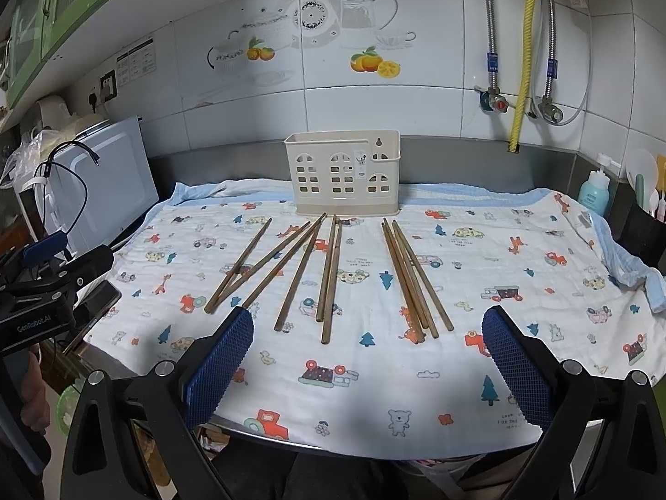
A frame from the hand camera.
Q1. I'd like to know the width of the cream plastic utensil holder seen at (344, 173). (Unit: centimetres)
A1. Looks like 19.0 centimetres.

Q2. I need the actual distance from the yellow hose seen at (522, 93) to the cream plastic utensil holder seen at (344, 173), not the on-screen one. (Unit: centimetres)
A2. Somewhere around 41.3 centimetres.

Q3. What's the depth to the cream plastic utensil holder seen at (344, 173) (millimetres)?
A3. Roughly 471 millimetres.

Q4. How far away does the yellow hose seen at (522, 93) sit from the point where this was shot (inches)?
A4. The depth is 18.9 inches.

